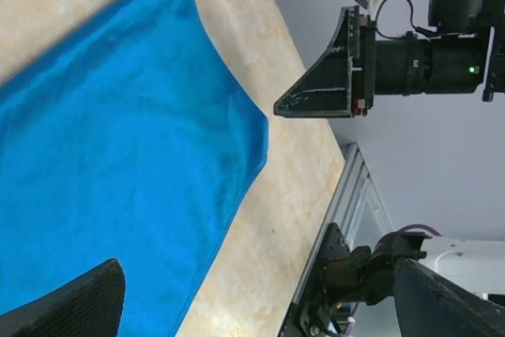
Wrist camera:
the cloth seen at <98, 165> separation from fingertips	26.7 centimetres
